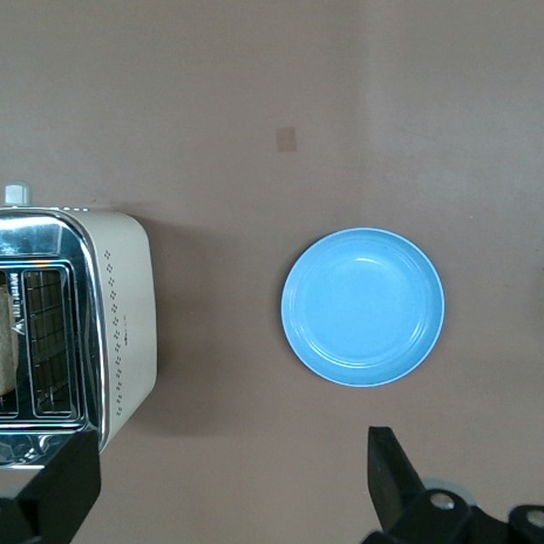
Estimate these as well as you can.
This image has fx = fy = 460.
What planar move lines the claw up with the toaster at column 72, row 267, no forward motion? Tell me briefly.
The move is 164mm to the left and 41mm up.
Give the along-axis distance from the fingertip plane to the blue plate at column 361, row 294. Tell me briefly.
Still 406mm.
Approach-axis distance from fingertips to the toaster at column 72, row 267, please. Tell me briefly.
The toaster at column 72, row 267 is 247mm ahead.
